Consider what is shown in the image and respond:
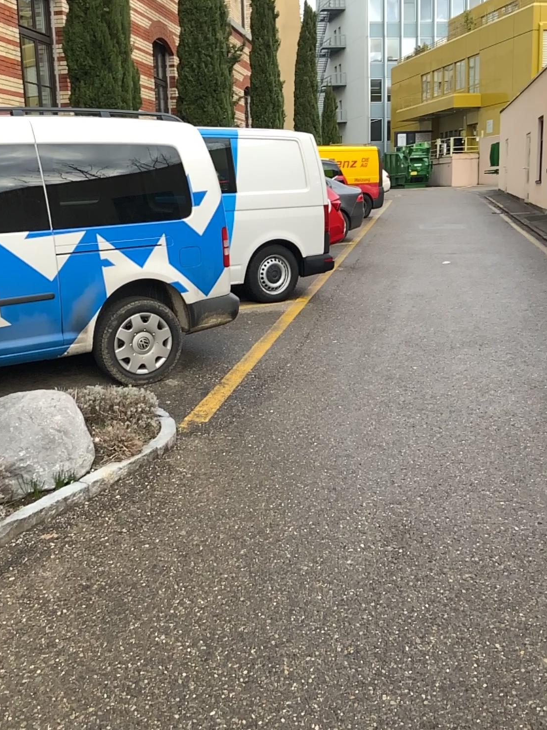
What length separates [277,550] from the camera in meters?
3.23

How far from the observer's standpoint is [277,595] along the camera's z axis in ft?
9.55

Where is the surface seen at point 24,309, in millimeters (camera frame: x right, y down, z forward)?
(-1570, -353, 4968)

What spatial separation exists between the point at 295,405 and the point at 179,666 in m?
2.59

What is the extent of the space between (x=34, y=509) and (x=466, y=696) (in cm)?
202

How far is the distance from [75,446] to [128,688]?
1.54 metres

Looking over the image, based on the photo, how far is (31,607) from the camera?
2845 mm

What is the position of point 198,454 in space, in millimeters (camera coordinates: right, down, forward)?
(-400, 476, 4255)

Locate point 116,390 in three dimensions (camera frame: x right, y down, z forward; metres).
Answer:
(-0.93, 0.15, 4.71)

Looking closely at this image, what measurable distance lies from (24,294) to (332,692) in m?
3.34

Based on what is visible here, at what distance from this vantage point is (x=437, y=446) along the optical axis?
4300 millimetres

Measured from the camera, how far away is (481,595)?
9.45ft

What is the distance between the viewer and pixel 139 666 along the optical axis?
2.51 metres

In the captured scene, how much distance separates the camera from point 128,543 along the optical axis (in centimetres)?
330

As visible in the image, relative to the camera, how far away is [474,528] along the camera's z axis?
3391 mm

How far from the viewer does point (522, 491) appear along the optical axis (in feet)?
12.3

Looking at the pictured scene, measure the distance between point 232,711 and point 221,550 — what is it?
0.96 m
